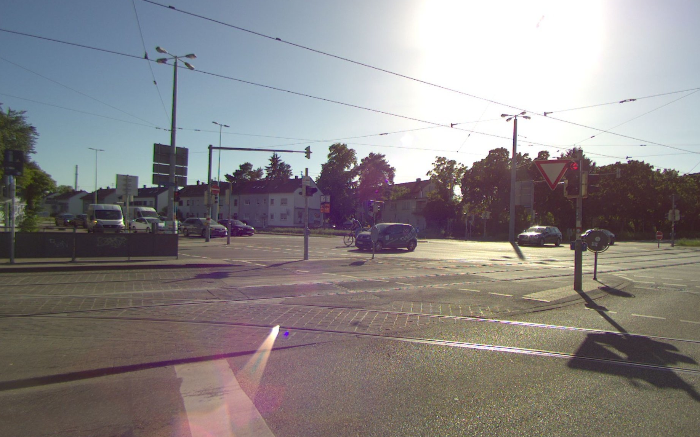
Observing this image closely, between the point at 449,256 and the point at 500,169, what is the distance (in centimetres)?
4397

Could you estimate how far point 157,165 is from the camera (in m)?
26.0

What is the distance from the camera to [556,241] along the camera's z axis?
2971 cm

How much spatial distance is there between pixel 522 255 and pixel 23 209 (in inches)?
1279

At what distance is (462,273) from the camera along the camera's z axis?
11569 millimetres

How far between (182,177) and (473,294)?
80.5 ft

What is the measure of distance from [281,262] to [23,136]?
46175 mm

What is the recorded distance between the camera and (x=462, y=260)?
606 inches

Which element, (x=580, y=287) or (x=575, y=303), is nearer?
(x=575, y=303)

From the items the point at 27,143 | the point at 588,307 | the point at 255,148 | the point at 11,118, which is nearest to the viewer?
the point at 588,307

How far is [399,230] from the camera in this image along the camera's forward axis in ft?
68.5

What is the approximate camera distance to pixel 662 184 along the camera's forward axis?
67.5m

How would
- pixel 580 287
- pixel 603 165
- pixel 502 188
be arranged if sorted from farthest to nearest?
pixel 603 165, pixel 502 188, pixel 580 287

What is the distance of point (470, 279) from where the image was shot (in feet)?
33.8

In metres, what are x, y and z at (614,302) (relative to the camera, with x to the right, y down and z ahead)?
(5.53, 1.68, 7.75)

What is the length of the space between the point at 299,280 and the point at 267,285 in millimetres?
1143

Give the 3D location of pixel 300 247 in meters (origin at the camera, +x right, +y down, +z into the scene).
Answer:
(-2.57, 1.45, 19.51)

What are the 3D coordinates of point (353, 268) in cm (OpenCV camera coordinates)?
(11, 155, 1211)

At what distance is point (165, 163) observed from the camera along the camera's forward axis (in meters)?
26.4

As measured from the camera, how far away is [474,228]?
206 feet

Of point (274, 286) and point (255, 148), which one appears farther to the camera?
point (255, 148)

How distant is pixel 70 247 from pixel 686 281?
18175mm
